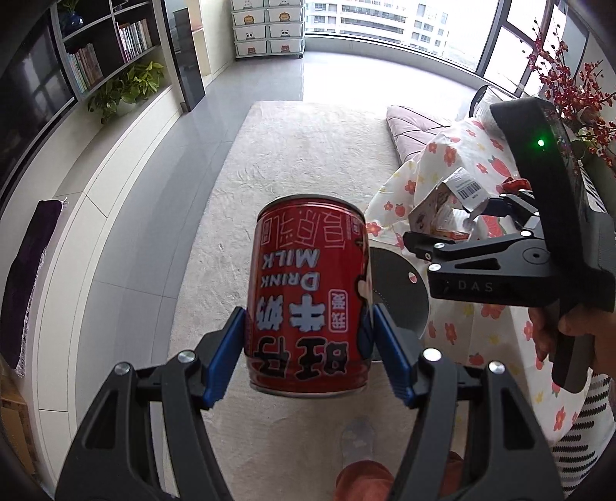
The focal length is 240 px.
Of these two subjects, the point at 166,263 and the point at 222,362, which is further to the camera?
the point at 166,263

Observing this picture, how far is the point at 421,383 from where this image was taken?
0.208 feet

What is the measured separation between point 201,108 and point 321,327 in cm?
168.0

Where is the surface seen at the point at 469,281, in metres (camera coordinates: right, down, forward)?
(0.088, 0.017, 0.107)

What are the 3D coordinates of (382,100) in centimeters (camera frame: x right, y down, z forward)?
(50.2, -103.1, 133.8)

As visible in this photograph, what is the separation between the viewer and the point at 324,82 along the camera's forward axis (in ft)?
4.714

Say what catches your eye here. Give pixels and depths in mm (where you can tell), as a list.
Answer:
- grey round bin [396,293]
- red milk can [308,297]: 90 mm

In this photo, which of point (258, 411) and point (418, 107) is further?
point (418, 107)

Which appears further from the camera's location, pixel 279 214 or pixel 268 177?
pixel 268 177

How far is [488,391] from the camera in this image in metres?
0.051

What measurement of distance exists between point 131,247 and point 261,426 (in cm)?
81.5

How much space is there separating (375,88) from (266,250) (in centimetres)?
188.7

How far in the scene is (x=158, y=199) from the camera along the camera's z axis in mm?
873

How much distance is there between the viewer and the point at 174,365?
66mm

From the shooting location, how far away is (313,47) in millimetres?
1861

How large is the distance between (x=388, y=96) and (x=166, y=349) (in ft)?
6.312

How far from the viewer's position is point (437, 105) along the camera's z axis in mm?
1432

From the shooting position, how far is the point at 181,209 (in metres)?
0.846
